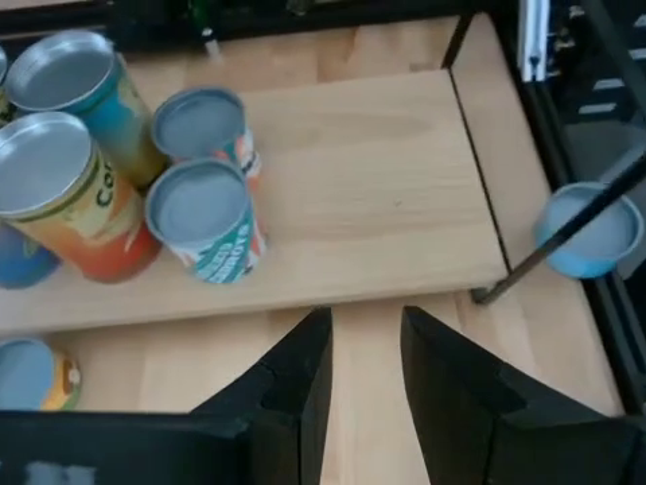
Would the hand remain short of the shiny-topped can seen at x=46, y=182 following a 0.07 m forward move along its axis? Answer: Yes.
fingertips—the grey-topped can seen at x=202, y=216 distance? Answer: 0.181 m.
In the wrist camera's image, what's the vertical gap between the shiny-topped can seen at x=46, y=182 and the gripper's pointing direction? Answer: 0.009 m up.
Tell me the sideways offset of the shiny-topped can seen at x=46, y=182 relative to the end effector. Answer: 0.159 m left.
